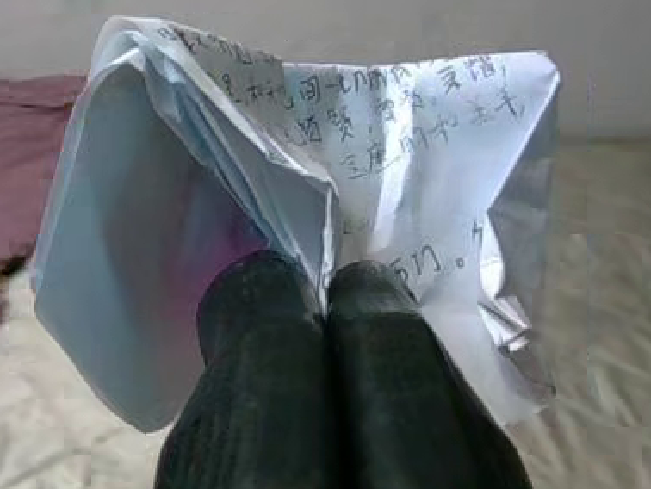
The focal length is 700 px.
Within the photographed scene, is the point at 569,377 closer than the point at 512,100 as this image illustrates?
No

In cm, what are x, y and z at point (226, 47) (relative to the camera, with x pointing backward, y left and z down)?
(-11.7, 1.7, -3.3)

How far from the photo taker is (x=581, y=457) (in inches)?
24.42

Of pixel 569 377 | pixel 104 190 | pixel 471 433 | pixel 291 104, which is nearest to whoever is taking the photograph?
pixel 471 433

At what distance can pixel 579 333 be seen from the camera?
2.535 ft

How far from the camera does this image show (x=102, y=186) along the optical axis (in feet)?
0.336

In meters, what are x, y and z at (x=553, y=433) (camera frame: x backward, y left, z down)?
(-0.643, -0.200, 0.168)

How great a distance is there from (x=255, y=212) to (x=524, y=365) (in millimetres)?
64

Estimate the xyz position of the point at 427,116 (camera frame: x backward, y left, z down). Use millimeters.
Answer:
(-138, -19, -24)

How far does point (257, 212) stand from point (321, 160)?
2.8 cm

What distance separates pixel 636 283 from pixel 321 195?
0.839 meters

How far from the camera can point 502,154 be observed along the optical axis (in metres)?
0.139

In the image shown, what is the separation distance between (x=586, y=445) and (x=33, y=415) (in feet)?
1.632

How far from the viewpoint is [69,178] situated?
101 millimetres

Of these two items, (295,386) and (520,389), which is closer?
(295,386)

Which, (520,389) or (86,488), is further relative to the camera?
(86,488)

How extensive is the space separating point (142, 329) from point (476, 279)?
61mm

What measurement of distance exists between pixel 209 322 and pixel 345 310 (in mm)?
16

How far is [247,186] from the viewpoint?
9.8 centimetres

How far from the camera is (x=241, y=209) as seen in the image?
106mm

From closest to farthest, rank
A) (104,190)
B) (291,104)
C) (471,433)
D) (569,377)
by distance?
(471,433)
(104,190)
(291,104)
(569,377)

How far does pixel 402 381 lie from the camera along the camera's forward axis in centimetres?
6.8

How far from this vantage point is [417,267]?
0.421 feet
